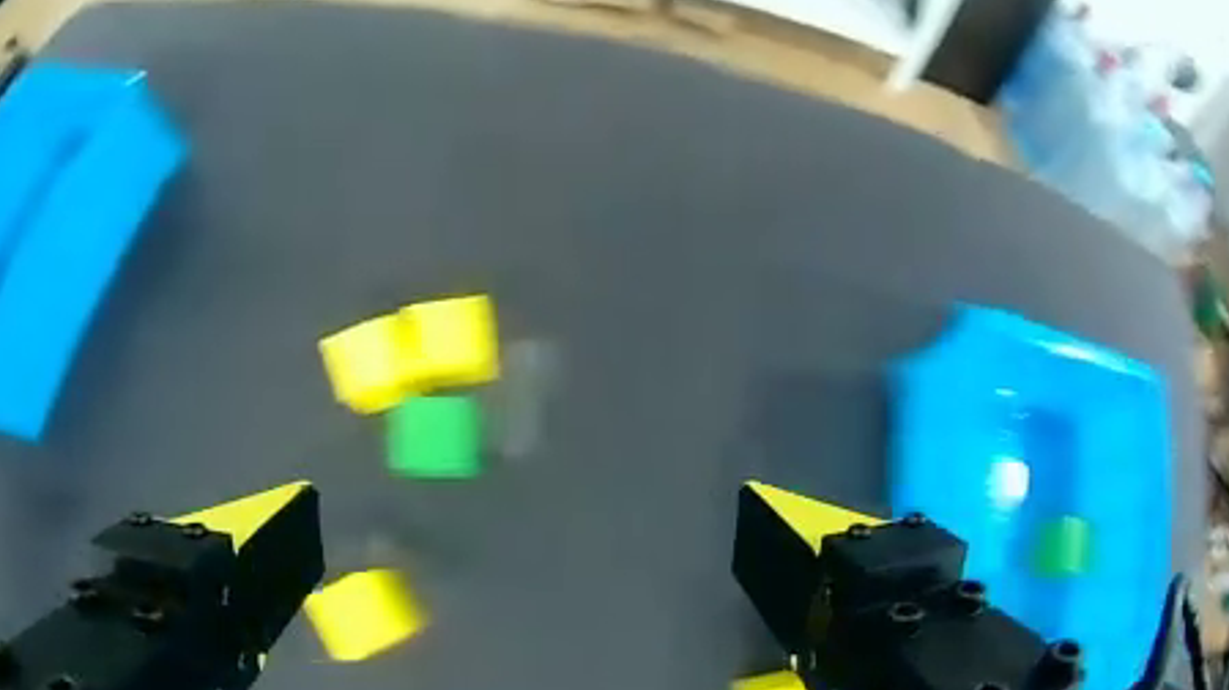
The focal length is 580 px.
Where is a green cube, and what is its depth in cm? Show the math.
Pixel: (436, 436)
Opposite edges: (433, 395), (433, 480)
Apparent size = 480 - 395 = 85 px
Real size: about 3.4 cm
Depth = focal length * real size / apparent size = 580 * 3.4 / 85 = 23.2 cm
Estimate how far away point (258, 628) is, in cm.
7.1
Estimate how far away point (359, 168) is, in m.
0.312
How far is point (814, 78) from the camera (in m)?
1.342
